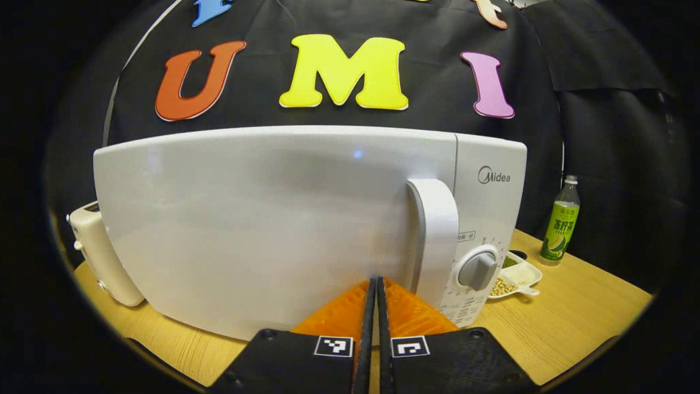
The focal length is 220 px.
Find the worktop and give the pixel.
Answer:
(569, 319)

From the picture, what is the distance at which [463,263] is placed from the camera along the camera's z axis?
131 mm

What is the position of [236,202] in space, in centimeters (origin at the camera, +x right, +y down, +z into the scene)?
(-6.7, 0.4, 11.5)

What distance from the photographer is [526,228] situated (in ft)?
1.855

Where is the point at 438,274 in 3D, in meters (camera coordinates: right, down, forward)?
(0.048, 0.050, 0.106)

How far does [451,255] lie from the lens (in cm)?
10.3

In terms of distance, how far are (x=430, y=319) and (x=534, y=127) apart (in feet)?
2.632

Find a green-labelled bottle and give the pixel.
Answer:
(560,222)

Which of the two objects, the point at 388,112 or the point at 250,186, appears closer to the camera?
the point at 250,186

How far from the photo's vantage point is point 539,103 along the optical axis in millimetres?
489

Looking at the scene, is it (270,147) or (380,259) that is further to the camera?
(380,259)

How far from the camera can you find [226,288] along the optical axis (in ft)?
0.434

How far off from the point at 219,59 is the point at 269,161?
630 millimetres

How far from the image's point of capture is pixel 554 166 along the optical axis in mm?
528

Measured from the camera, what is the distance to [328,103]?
49.1 centimetres

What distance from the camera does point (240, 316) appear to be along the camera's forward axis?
0.143 metres

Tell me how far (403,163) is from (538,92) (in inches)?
34.09

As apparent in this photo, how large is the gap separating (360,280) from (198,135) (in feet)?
0.480

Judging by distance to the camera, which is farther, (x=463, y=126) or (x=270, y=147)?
(x=463, y=126)

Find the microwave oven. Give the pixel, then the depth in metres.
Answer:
[272, 225], 0.120 metres

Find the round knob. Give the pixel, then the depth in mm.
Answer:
(478, 270), 127 mm

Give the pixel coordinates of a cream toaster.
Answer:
(100, 255)
